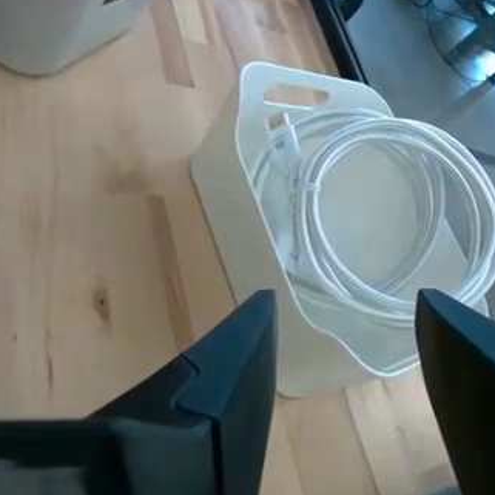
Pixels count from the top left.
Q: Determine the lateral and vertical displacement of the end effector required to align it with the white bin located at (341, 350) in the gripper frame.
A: In the tool frame, pointing the fingers straight at the white bin located at (341, 350) calls for a shift of 0.004 meters to the right and 0.082 meters down.
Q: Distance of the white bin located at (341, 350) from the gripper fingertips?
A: Straight-line range from the fingertips to the white bin located at (341, 350): 0.136 meters.
